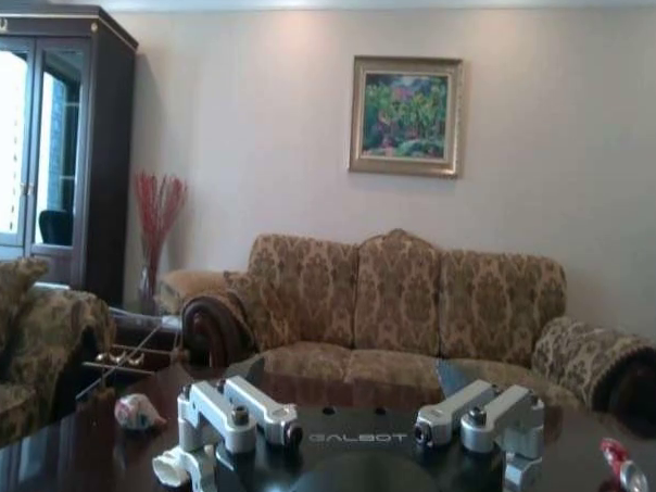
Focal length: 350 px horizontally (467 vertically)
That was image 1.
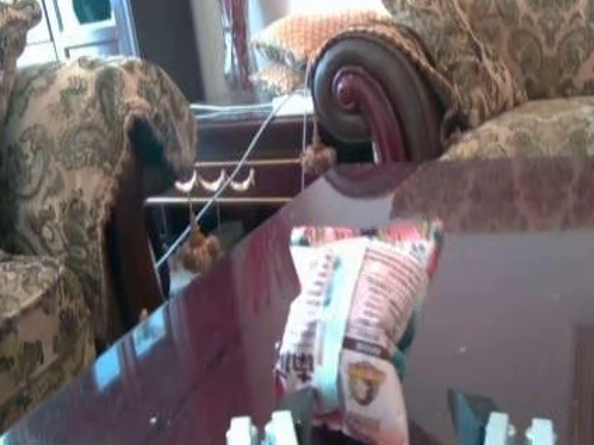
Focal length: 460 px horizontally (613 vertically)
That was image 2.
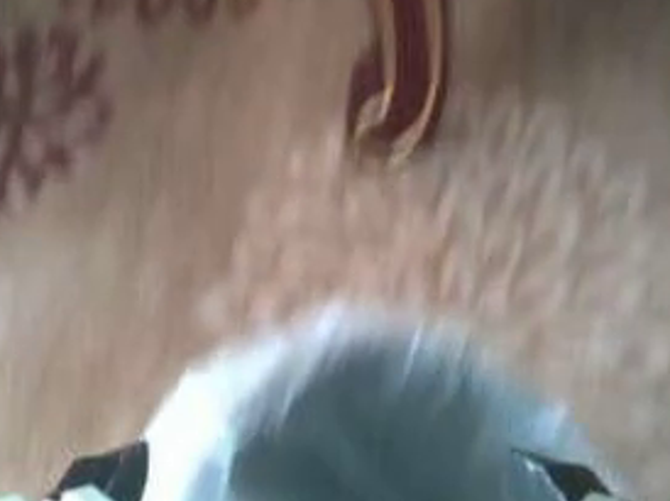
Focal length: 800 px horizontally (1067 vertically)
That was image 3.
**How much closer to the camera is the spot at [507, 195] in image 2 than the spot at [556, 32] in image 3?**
0.36 meters

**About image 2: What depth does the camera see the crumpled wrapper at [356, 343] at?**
0.21 meters

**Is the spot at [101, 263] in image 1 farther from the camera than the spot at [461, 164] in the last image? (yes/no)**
yes

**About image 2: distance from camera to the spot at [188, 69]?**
2.37 meters

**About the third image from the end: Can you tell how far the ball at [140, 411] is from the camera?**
0.80 meters

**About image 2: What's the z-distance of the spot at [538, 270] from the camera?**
0.35 meters

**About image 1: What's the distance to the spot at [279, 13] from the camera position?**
2.77 meters

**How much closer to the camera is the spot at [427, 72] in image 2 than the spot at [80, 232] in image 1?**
1.38 meters

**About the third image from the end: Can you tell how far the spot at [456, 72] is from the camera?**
2.57 meters

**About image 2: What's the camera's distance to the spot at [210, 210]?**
1.48 meters

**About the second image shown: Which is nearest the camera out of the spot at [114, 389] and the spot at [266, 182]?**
the spot at [114, 389]

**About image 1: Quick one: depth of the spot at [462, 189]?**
2.57 meters

